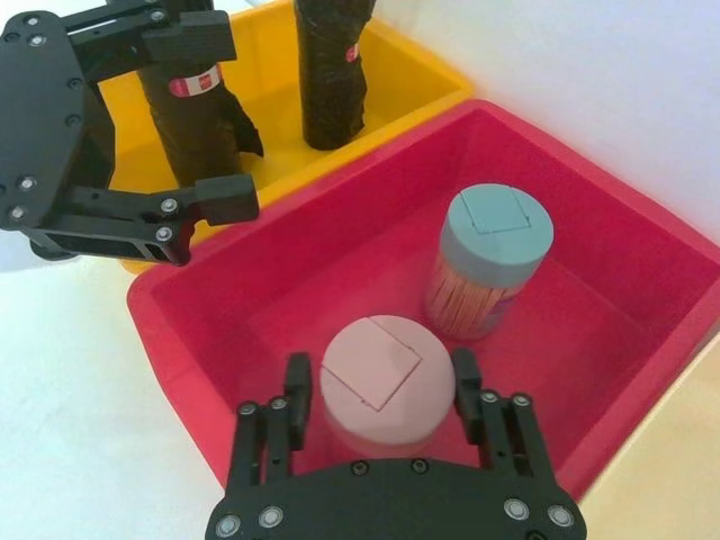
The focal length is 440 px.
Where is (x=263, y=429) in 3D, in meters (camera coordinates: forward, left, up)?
(0.131, 0.029, -0.047)

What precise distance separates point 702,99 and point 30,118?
281 millimetres

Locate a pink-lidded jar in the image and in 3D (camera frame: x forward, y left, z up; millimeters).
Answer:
(389,381), at (142, -9, -36)

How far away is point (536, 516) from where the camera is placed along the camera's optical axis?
0.292 feet

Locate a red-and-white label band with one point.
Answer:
(194, 80)

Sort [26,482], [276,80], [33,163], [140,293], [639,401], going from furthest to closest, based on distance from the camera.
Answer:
1. [276,80]
2. [26,482]
3. [140,293]
4. [639,401]
5. [33,163]

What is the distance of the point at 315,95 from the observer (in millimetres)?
299

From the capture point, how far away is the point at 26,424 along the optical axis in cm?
22.7

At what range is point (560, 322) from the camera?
0.260 metres

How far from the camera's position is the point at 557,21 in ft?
0.800

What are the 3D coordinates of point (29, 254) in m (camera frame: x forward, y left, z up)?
(0.277, 0.210, 0.010)

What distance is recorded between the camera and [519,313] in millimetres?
263

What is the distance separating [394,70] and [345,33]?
63mm

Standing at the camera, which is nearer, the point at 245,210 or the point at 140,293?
the point at 245,210

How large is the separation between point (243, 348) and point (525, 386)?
0.513 ft

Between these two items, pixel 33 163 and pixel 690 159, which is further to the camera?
pixel 690 159

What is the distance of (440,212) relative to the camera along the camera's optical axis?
303 mm

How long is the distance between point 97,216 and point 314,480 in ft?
0.324

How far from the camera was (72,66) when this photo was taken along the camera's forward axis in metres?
0.144
